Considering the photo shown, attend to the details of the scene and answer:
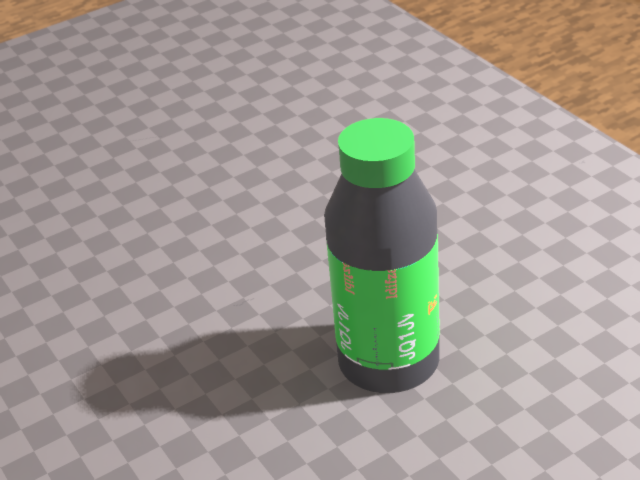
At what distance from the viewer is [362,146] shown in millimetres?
457

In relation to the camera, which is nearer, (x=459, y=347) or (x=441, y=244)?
(x=459, y=347)

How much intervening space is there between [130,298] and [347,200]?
0.162m

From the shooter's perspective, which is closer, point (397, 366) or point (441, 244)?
point (397, 366)

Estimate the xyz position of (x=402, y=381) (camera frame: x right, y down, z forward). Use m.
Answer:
(0.036, 0.062, 0.513)

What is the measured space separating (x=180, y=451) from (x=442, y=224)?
19.1 cm

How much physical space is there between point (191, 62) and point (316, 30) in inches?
3.43

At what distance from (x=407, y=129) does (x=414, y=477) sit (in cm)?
14.2

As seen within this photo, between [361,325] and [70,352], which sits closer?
[361,325]

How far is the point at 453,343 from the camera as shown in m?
0.538

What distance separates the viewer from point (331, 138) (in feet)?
2.221

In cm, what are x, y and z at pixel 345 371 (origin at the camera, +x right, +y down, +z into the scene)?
(1.1, 5.9, 52.4)

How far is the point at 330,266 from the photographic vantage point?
1.613ft

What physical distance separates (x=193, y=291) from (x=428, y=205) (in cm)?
15.7

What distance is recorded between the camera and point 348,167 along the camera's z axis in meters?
0.457

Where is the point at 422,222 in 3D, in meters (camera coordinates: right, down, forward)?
(0.041, -0.007, 0.469)

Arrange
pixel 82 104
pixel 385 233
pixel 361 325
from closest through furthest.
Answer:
pixel 385 233, pixel 361 325, pixel 82 104

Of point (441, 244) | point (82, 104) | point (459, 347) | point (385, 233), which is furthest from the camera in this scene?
point (82, 104)

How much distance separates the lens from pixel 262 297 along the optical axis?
0.573 m

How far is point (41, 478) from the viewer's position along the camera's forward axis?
0.494m

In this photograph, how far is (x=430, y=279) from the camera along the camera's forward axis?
48.8cm

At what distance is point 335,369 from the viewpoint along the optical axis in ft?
1.742

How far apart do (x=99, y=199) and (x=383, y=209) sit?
9.41 inches
